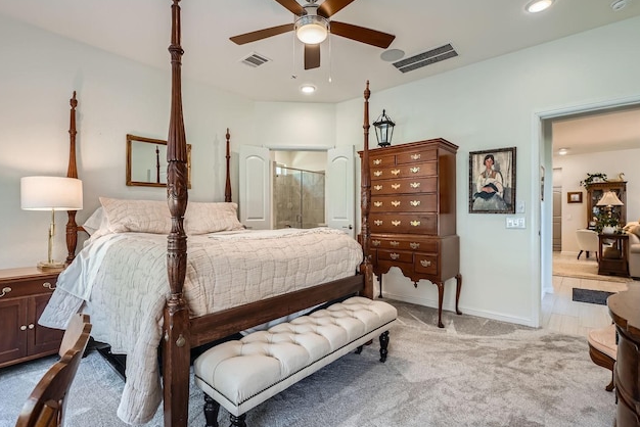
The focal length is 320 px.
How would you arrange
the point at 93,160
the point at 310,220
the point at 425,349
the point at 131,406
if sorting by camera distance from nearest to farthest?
the point at 131,406 → the point at 425,349 → the point at 93,160 → the point at 310,220

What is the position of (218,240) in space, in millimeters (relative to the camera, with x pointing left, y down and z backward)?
(718, 191, -2273)

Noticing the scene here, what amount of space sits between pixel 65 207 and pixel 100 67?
1.57 m

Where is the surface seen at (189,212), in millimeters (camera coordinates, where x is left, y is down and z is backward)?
(1385, -5, -3427)

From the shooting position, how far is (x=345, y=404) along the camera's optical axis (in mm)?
1972

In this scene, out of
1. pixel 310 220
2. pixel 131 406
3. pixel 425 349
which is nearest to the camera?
pixel 131 406

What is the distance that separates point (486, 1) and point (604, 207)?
24.5 ft

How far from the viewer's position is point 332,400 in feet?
6.58

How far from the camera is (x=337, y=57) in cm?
344

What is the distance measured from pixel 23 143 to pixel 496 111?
4586 mm

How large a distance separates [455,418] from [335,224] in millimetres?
3177

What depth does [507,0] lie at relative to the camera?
252 centimetres

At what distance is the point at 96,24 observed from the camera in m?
2.84

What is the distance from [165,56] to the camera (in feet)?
11.3

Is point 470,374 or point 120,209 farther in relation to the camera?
point 120,209

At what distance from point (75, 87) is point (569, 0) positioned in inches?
172

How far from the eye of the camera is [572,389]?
2.11 meters

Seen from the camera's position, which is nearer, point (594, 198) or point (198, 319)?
point (198, 319)

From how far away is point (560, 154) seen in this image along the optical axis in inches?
325

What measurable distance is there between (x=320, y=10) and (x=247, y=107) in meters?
2.65

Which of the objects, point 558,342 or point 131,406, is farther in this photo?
point 558,342

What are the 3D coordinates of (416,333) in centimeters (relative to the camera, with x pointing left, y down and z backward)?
(-94, 117, -311)

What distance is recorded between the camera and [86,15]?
2726mm
